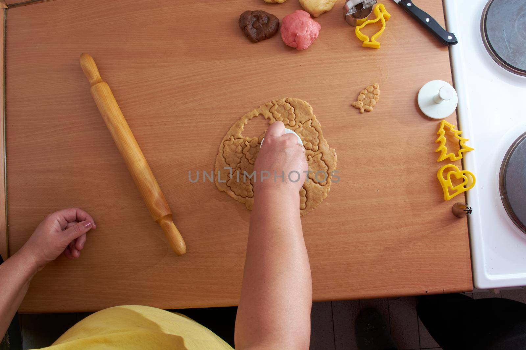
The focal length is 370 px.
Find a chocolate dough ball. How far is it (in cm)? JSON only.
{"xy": [258, 25], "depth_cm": 63.2}
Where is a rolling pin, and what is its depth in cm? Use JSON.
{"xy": [132, 154], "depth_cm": 61.9}
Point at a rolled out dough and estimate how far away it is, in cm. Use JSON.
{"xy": [249, 149], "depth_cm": 64.0}
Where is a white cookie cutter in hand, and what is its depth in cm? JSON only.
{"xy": [286, 132], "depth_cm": 61.2}
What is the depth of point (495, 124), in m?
0.619
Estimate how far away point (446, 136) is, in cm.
61.2
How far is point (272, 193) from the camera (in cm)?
55.7
